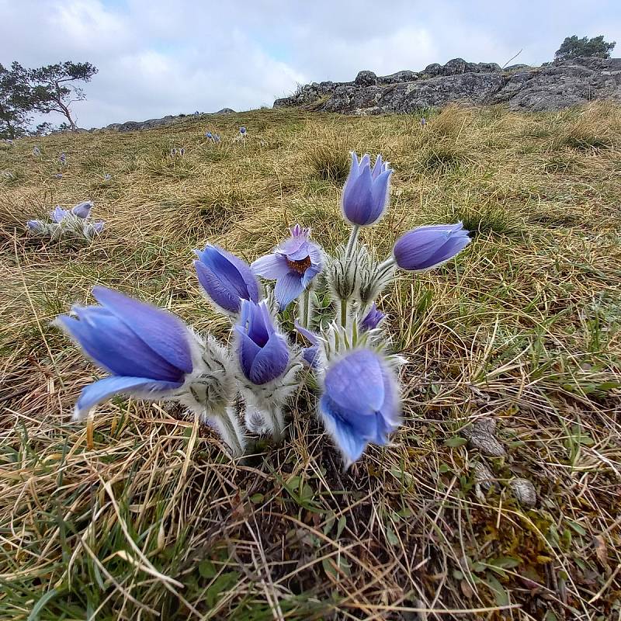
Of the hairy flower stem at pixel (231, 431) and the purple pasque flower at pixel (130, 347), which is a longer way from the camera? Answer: hairy flower stem
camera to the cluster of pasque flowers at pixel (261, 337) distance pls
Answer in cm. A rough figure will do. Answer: 18
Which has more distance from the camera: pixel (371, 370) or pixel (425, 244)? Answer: pixel (425, 244)
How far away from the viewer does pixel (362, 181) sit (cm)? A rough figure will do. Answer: 22
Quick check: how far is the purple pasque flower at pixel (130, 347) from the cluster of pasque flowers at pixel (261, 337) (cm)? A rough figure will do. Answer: 5
